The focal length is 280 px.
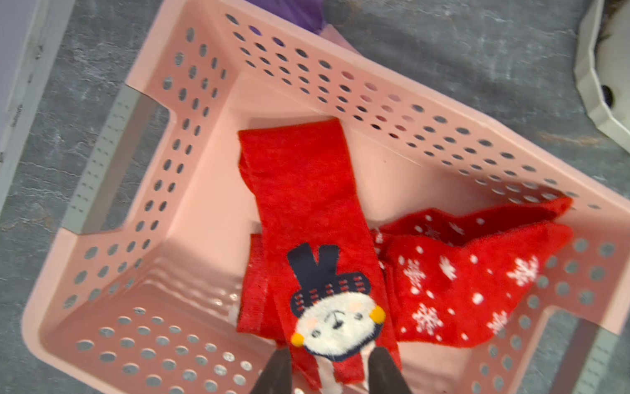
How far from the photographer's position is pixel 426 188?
0.23 metres

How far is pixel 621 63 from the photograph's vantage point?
0.21 meters

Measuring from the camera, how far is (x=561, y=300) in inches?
6.90

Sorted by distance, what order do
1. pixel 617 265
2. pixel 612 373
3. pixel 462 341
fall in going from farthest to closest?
pixel 612 373
pixel 462 341
pixel 617 265

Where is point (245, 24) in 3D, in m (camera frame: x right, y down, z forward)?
(-0.041, -0.095, 0.170)

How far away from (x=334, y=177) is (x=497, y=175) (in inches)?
4.56

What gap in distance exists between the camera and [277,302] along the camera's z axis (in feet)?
0.68

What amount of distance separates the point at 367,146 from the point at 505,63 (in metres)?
0.14

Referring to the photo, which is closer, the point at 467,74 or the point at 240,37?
the point at 240,37

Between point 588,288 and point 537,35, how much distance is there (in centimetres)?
19.7

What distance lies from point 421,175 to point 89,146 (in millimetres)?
281

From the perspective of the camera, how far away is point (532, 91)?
0.772 feet

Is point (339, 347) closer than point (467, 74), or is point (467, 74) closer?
point (339, 347)

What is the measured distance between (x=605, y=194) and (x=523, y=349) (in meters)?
0.11

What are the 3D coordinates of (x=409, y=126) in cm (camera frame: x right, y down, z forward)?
(6.5, -4.5, 19.2)

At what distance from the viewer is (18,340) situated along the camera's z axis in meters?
0.24

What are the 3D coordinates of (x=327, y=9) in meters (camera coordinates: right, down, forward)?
(0.011, -0.149, 0.243)

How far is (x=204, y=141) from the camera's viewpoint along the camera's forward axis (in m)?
0.23

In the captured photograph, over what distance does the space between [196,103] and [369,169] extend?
0.459 feet

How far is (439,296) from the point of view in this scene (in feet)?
0.60

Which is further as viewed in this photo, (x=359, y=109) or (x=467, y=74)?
(x=467, y=74)

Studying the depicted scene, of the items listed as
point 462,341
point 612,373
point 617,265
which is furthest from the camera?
point 612,373

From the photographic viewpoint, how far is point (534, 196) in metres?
0.19
